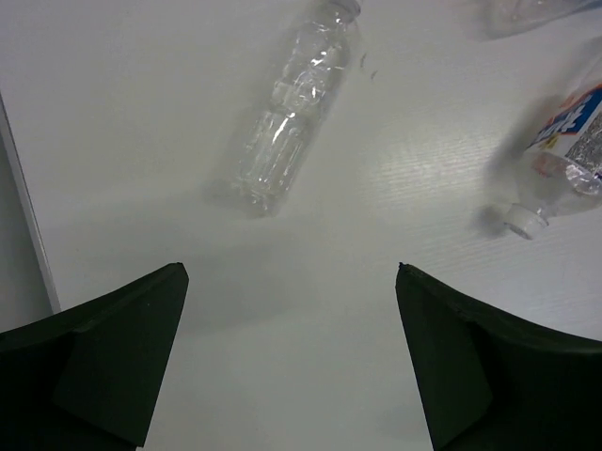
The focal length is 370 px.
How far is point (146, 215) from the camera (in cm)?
36.3
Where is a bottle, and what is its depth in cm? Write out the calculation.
Position in the image: (310, 77)
Edge pixels: (272, 90), (325, 114)
Span in pixels = √((325 − 272)² + (114 − 90)²) = 58 px
Physical span ≈ 5.5 cm
Distance from the camera = focal length × physical span ÷ span in pixels = 370 × 5.5 ÷ 58 = 35.1 cm
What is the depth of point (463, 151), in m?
0.34
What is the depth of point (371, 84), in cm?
33.9
